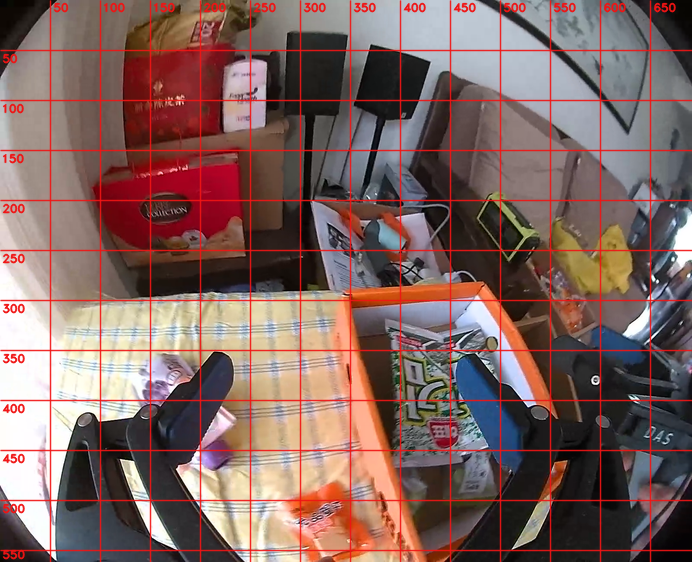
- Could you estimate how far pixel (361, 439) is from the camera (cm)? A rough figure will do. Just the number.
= 21
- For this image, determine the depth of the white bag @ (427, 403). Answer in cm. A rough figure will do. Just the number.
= 21
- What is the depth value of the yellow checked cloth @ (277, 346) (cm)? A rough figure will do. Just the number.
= 27
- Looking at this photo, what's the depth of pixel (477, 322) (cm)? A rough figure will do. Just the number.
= 29
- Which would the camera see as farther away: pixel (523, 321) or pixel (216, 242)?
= pixel (216, 242)
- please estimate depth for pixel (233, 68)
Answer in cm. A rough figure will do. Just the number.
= 38
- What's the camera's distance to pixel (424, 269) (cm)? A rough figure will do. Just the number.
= 67
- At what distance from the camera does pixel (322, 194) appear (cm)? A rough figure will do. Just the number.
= 88
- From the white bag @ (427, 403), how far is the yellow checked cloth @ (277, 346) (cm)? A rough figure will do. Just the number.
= 16
